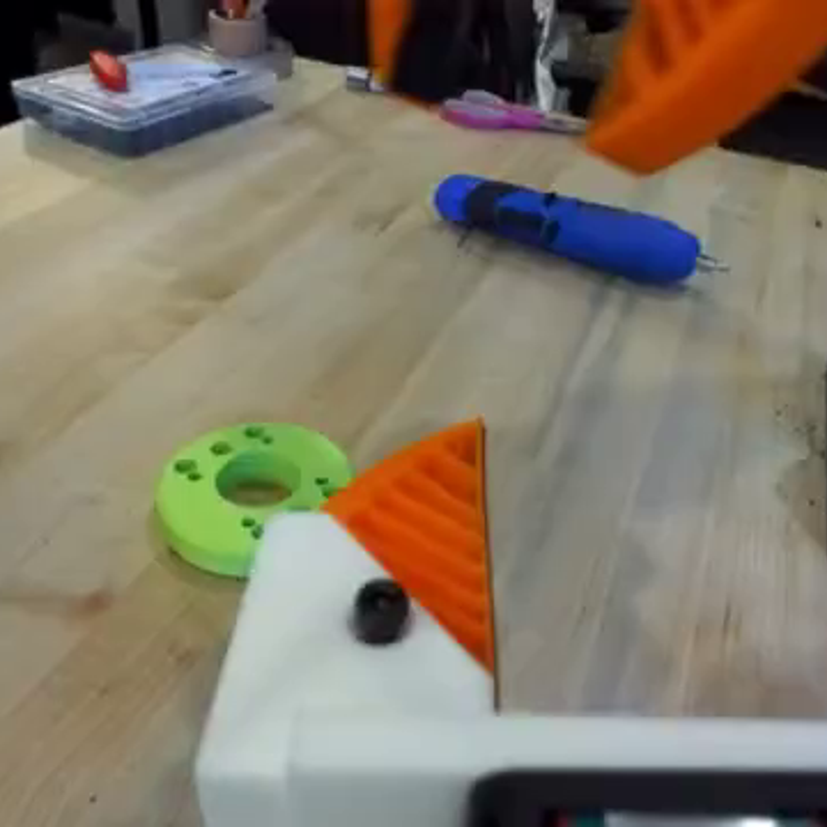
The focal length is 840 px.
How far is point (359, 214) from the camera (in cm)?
66.1
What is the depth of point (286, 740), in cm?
11.1
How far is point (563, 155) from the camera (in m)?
0.817
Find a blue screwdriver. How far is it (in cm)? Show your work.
Location: (563, 226)
Endpoints: (433, 195), (698, 261)
Size in the image = sqrt((698 - 433)^2 + (261 - 195)^2) = 273 px
Real size ≈ 20.8 cm
Depth = focal length * real size / size in the image = 840 * 20.8 / 273 = 64.0 cm
